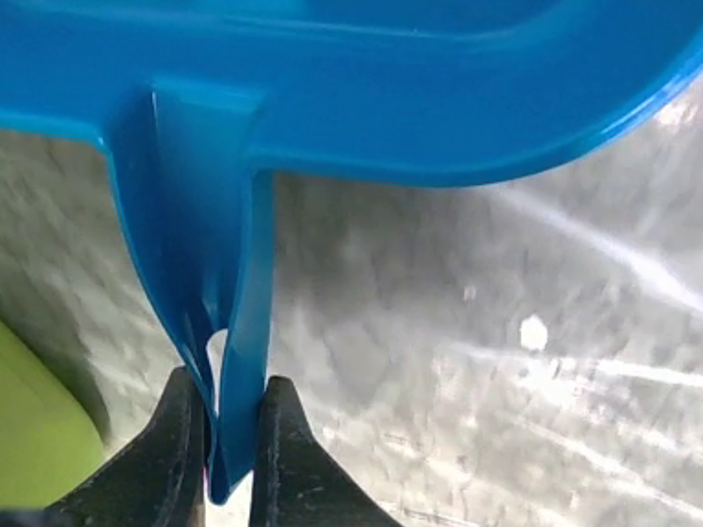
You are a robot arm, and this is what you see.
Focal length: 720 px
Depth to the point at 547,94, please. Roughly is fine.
Approx. 88 mm.
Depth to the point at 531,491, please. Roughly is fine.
Approx. 180 mm.
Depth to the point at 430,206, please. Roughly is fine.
Approx. 124 mm.
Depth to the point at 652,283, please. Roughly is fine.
Approx. 125 mm.
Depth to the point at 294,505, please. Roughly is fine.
Approx. 80 mm.
